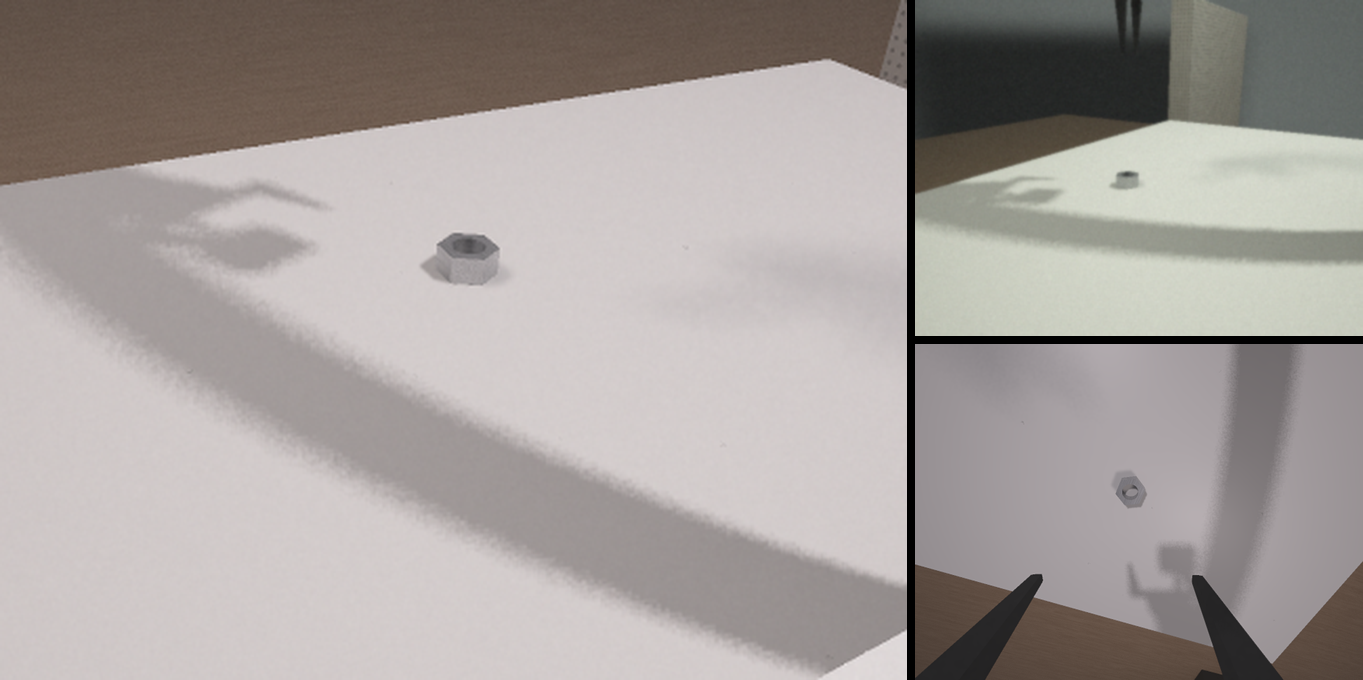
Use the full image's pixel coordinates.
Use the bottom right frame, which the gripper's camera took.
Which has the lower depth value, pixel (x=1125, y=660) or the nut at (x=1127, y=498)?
the nut at (x=1127, y=498)
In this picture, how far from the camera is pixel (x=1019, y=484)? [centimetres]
31.7 cm
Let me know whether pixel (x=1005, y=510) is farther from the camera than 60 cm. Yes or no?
no
